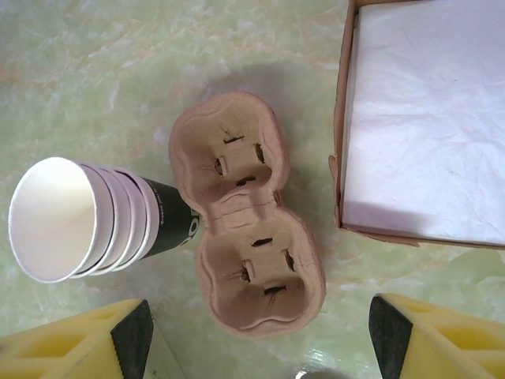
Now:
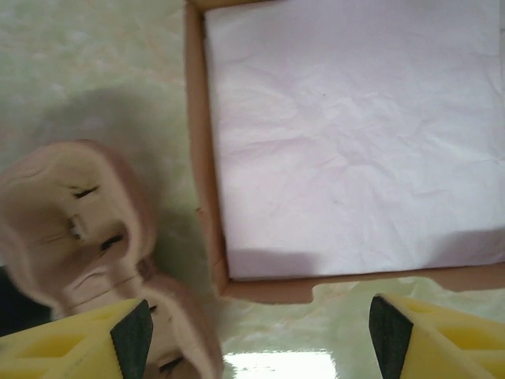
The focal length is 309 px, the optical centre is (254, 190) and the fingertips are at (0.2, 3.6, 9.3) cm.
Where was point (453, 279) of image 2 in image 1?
out of view
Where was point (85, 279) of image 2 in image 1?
[231, 197]
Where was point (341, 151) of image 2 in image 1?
[464, 129]
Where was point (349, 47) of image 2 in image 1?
[488, 41]
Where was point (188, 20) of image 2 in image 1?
[349, 12]
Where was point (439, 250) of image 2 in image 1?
out of view
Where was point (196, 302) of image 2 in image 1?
[312, 236]
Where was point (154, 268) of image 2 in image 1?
[282, 202]
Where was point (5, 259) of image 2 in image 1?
[176, 173]
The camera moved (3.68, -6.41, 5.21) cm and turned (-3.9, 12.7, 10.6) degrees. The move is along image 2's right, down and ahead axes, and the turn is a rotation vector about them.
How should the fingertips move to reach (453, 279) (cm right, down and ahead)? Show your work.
In image 1: out of view, so can't triangulate
Estimated depth: about 20.2 cm
Right of the camera: about 13.2 cm
Down from the camera: about 6.0 cm
From the fingertips = (right, down, depth) - fingertips = (13.2, 6.0, 20.2) - (0.2, 3.6, 9.3) = (13.0, 2.4, 10.9) cm
Between the fingers? no
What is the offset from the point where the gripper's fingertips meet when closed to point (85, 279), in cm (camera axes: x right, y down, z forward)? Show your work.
In image 1: (231, 197)
Lens distortion: small
Without the rotation = (231, 197) rotated by (3.9, -12.7, -10.6) degrees = (160, 187)
Parallax in y = 187 - 279 = -92 px
Pixels from centre = 187 - 190 = -3 px
Depth = (focal length * move down - pixels from centre * move ahead) / parallax = (309 * (-6.41) - (-3) * 5.21) / (-92) = (-1980.69 - (-15.63)) / (-92) = -1965.06 / (-92) = 21.4 cm
Right of the camera: about -11.9 cm
Down from the camera: about 6.2 cm
From the fingertips = (right, down, depth) - fingertips = (-11.9, 6.2, 21.4) - (0.2, 3.6, 9.3) = (-12.1, 2.6, 12.1) cm
Between the fingers? no
